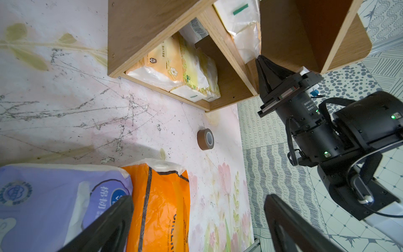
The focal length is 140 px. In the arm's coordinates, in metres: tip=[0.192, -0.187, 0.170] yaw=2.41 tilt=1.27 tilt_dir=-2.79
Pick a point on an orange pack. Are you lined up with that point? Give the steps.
Orange pack: pixel (161, 196)
Where the gripper would land, going straight down: (91, 207)
Error right in the picture ≈ 0.039 m
Error up in the picture ≈ 0.010 m
Picture right, in the arm's axes = (cos(yaw), sin(yaw)) = (cos(2.41), sin(2.41)) = (-0.744, 0.668)
Picture up, in the arm's axes = (-sin(yaw), cos(yaw)) = (-0.668, -0.744)
Move = error right × picture right + error up × picture up = 0.039 × (-0.744, 0.668) + 0.010 × (-0.668, -0.744) = (-0.036, 0.019) m
Target = tip + move = (0.192, -0.187) + (-0.036, 0.019) = (0.156, -0.168) m
Distance to move = √((-0.036)² + 0.019²) = 0.041 m
Lined up (within 0.02 m)? 0.041 ≥ 0.02, so no
